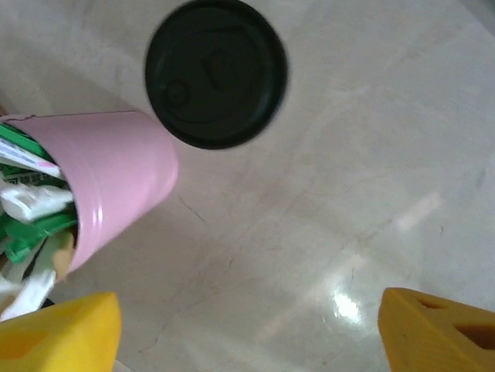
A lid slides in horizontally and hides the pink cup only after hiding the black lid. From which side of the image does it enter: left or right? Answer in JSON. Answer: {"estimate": "right"}
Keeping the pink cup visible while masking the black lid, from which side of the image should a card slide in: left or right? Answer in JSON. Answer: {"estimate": "right"}
